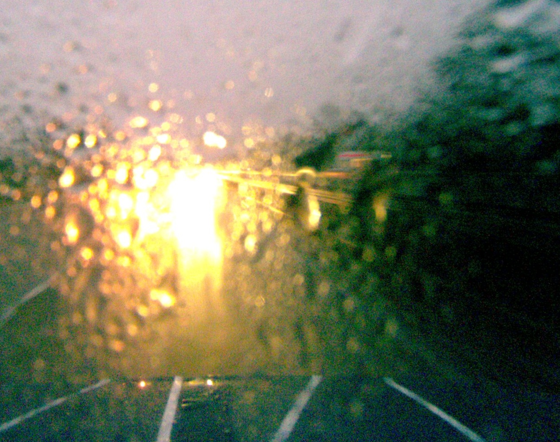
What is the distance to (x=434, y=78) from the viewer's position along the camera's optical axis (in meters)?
33.8

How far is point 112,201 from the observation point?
20846 millimetres

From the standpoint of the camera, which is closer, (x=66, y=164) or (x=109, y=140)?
(x=66, y=164)

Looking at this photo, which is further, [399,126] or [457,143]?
[399,126]

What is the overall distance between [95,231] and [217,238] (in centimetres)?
370

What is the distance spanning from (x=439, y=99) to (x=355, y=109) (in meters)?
14.3

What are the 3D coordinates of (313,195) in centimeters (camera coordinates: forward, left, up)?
(1238, -83, 78)

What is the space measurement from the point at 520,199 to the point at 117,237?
310 inches

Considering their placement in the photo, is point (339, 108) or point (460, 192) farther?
point (339, 108)

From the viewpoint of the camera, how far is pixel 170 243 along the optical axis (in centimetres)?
877

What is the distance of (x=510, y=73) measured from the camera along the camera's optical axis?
33.8 metres

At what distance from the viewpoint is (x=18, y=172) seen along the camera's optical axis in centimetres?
3802

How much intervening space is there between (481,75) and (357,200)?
24114 mm

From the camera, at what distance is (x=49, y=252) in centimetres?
788

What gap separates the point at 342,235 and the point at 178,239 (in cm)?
357

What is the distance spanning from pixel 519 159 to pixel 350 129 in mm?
18434

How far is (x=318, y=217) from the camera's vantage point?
488 inches

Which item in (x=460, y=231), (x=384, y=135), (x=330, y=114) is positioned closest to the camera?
(x=460, y=231)

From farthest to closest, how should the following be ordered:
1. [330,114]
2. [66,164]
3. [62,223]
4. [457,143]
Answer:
[330,114]
[66,164]
[457,143]
[62,223]

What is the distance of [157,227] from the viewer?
37.1 feet

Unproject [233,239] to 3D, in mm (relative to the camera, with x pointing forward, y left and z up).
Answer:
(9497, 1143, -419)

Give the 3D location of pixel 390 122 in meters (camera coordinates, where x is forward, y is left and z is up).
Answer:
(50.04, -11.92, 11.42)

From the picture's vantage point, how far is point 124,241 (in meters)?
9.01
